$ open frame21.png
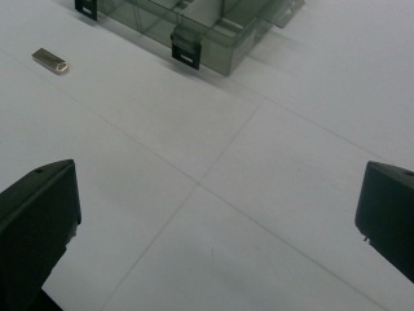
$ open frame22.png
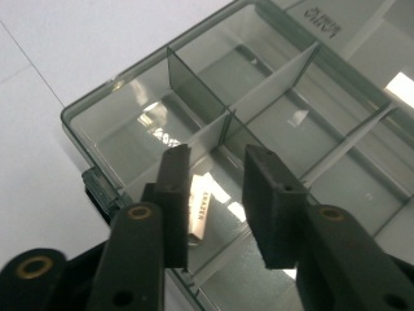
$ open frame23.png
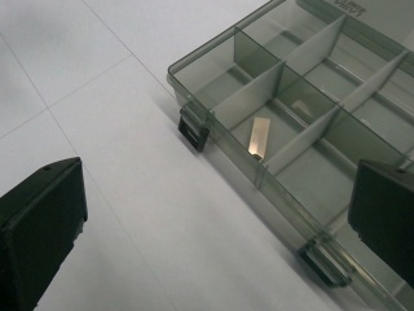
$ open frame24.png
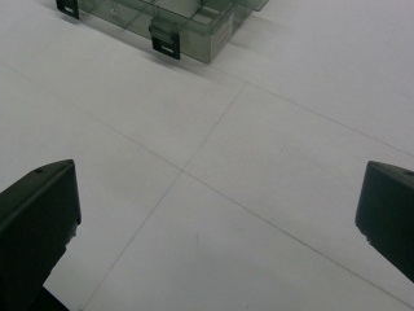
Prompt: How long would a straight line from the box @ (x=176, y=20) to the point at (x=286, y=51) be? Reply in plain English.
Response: They're about 10.0 cm apart.

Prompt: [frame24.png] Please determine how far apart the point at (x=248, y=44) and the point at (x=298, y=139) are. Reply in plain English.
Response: Best guess: 10.1 cm.

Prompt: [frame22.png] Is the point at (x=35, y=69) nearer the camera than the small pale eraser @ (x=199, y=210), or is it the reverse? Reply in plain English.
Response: The small pale eraser @ (x=199, y=210) is nearer.

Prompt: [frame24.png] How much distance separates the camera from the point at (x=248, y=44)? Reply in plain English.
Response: I'd estimate 25.1 cm.

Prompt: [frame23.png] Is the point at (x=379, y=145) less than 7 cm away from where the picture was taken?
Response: no

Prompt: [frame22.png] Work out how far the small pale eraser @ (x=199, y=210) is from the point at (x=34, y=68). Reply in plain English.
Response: My estimate is 14.6 cm.

